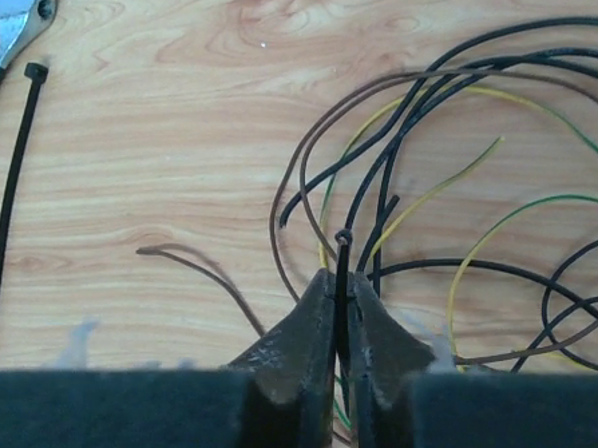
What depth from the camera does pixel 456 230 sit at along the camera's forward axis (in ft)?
0.603

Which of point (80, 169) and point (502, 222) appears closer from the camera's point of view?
point (502, 222)

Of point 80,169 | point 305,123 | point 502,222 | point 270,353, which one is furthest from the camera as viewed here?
point 80,169

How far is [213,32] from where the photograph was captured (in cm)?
22.6

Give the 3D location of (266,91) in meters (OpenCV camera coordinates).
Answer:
(-0.013, -0.054, 0.215)

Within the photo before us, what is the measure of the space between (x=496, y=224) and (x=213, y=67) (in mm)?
133

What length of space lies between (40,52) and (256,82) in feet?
0.374

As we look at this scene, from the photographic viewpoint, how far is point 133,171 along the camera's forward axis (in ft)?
0.760

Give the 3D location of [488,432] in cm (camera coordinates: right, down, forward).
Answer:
(1.2, 1.3, 3.1)

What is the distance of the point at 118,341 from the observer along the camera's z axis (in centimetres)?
22.5

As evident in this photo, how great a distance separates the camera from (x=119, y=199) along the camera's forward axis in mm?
232

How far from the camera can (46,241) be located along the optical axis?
24.3cm

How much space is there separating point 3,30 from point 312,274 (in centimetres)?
18.6

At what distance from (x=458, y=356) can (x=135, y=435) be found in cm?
16.2

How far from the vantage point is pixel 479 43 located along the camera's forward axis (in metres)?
0.187

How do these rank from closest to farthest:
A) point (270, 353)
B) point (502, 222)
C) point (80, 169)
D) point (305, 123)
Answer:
point (270, 353)
point (502, 222)
point (305, 123)
point (80, 169)

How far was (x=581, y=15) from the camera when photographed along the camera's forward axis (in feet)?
0.580

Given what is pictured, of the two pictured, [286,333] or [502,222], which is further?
[502,222]

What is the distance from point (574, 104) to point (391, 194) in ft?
0.237

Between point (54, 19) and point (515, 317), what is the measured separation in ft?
0.804

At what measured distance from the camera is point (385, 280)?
0.626ft

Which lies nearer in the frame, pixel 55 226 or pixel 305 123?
pixel 305 123

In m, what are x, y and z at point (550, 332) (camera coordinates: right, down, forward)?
(0.085, 0.037, 0.169)
